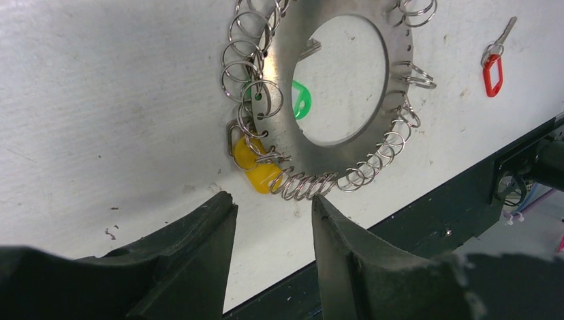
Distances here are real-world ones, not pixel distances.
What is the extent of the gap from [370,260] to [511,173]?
1.392 ft

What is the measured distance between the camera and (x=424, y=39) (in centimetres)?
22.6

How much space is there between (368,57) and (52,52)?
0.588 ft

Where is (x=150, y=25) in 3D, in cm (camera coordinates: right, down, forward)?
(-6.1, -6.2, 13.6)

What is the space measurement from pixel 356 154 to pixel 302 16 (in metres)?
0.110

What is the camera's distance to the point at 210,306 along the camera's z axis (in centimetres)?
10.0

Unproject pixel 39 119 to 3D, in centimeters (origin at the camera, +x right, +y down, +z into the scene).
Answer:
(-10.6, -1.8, 12.8)

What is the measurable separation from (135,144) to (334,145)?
134mm

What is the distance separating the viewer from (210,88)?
0.160 metres

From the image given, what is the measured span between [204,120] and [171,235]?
90mm

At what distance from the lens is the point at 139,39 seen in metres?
0.136

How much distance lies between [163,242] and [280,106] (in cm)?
12.0

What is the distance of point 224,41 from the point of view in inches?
6.10

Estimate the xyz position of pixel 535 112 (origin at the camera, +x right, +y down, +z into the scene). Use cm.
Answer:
(32.2, -6.1, 37.1)

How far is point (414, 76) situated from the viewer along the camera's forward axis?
236mm

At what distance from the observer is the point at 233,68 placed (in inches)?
6.41

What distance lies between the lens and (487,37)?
0.265m

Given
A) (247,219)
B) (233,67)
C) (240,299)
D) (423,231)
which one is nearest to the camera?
(233,67)

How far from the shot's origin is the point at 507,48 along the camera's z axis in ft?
0.941

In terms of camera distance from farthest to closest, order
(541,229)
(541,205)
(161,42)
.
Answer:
(541,229), (541,205), (161,42)

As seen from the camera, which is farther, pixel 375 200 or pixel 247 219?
pixel 375 200

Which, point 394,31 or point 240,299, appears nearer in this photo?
point 394,31

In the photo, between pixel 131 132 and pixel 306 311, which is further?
pixel 306 311
